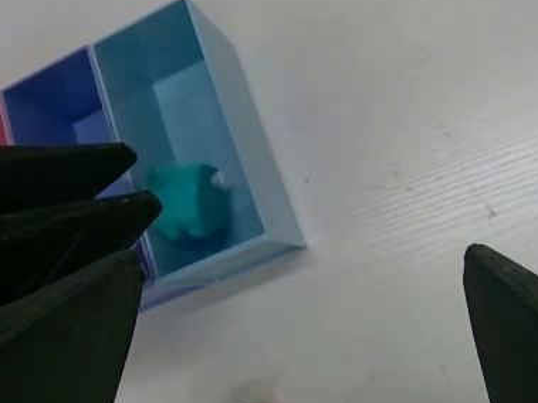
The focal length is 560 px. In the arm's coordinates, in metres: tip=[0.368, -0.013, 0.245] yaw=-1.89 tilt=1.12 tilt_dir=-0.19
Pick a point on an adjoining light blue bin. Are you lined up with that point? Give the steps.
Adjoining light blue bin: at (173, 90)
Where the gripper would land if it went straight down: (409, 293)
Gap right in the picture: about -0.168 m
Gap up in the picture: about 0.154 m
Picture right, in the arm's axes = (cos(yaw), sin(yaw)) = (cos(-1.89), sin(-1.89)) = (-0.314, -0.949)
Picture up, in the arm's axes = (-sin(yaw), cos(yaw)) = (0.949, -0.314)
Move = gap right * picture right + gap up * picture up = -0.168 * (-0.314, -0.949) + 0.154 * (0.949, -0.314) = (0.199, 0.111) m
Target = tip + move = (0.368, -0.013) + (0.199, 0.111) = (0.567, 0.098) m
Distance to move = sqrt(0.199^2 + 0.111^2) = 0.228 m
Lined up (within 0.02 m)? 0.228 >= 0.02, so no
